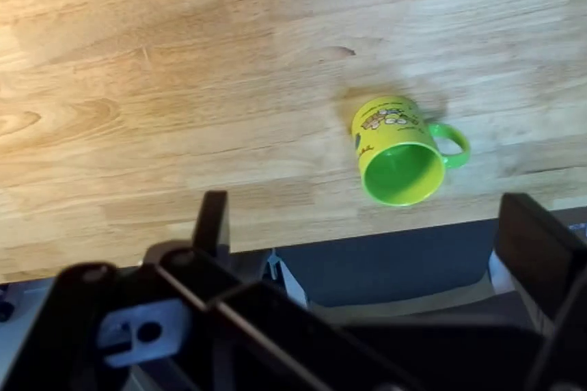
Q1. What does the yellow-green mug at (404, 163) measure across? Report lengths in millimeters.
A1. 122

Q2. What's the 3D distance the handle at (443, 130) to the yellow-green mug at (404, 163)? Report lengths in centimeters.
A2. 5.8

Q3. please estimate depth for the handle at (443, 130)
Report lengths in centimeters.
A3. 56.2

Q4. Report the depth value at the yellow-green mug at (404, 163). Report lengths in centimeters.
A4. 58.6

